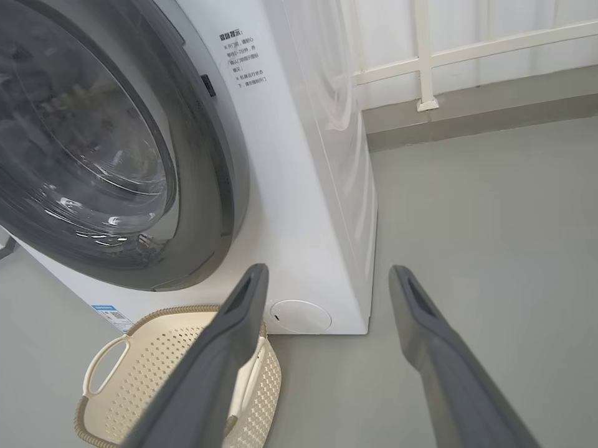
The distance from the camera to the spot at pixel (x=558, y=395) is 34 cm.
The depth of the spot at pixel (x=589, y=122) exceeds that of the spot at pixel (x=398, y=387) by 32 cm.
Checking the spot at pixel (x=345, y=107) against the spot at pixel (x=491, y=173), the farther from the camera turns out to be the spot at pixel (x=491, y=173).
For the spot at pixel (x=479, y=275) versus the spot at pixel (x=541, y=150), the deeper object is the spot at pixel (x=541, y=150).
